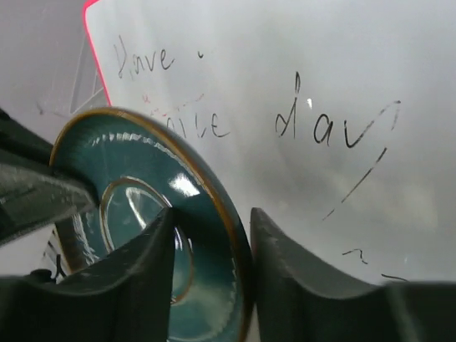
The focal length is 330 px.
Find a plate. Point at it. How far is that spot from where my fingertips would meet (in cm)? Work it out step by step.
Where the fingertips would meet: pixel (215, 214), depth ~ 14.9 cm
Plate: pixel (143, 171), depth ~ 14.5 cm
Forward = object depth - fingertip depth = 14.5 - 14.9 = -0.4 cm
Right of the fingertips ~ -3.2 cm
Down from the fingertips ~ -2.0 cm
Total distance = sqrt(forward**2 + right**2 + down**2) = sqrt((-0.4)**2 + (-3.2)**2 + (-2.0)**2) = 3.8 cm
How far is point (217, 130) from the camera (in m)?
0.276
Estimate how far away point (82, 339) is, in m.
0.054
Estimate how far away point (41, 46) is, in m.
0.712
